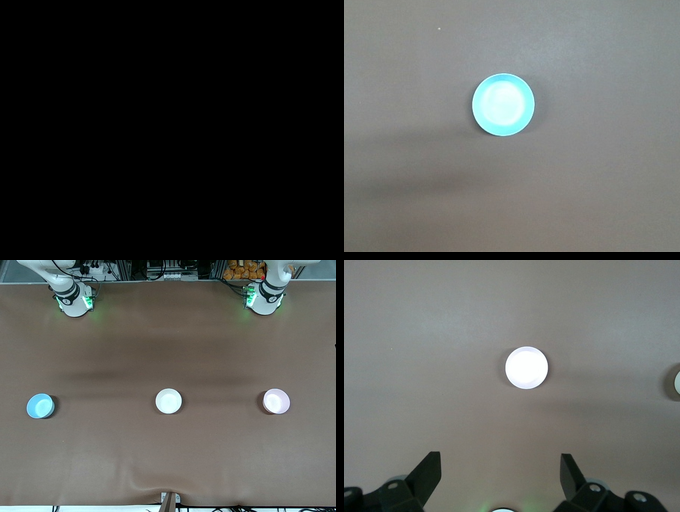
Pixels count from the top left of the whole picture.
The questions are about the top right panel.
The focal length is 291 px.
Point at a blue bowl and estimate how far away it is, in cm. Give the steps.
Position in the image: (503, 104)
Edge pixels: (471, 104), (534, 104)
Size in the image = 534 - 471 = 63 px
Real size ~ 12.4 cm
Depth = focal length * real size / size in the image = 291 * 12.4 / 63 = 57.3 cm
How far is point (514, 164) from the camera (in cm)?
62.5
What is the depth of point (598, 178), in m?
0.627
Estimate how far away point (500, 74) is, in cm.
55.6
